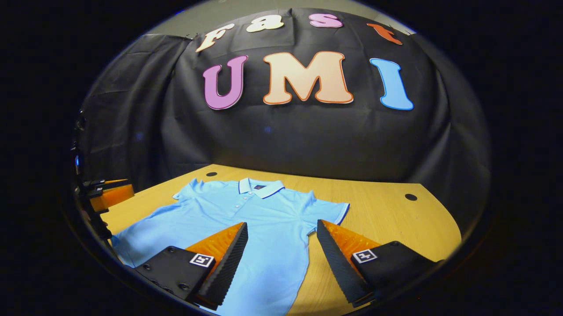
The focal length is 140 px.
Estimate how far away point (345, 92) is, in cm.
45.2
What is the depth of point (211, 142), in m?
0.682
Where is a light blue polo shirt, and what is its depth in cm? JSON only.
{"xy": [280, 211], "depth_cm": 35.1}
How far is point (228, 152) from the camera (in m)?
0.679
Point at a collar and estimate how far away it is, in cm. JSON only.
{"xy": [274, 185], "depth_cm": 50.7}
